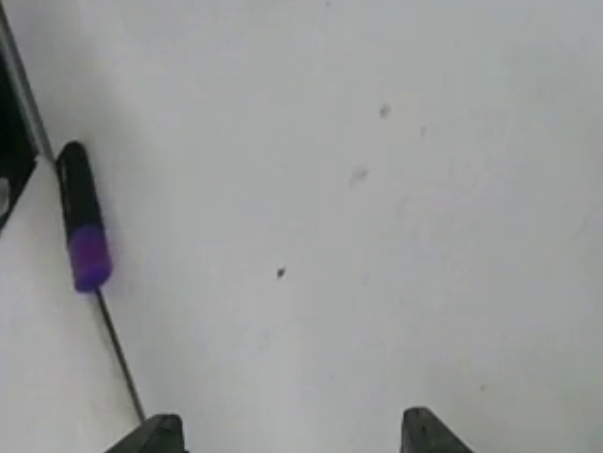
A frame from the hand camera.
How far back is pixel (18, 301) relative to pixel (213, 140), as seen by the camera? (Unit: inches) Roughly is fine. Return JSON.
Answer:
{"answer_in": 5}
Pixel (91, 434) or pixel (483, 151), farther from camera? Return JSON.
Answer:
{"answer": "pixel (91, 434)"}
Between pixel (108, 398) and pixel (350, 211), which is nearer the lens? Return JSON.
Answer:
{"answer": "pixel (350, 211)"}
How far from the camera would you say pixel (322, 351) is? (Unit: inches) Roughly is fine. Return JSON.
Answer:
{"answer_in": 13}
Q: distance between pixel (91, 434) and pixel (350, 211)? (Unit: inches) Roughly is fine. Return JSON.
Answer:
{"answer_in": 9}
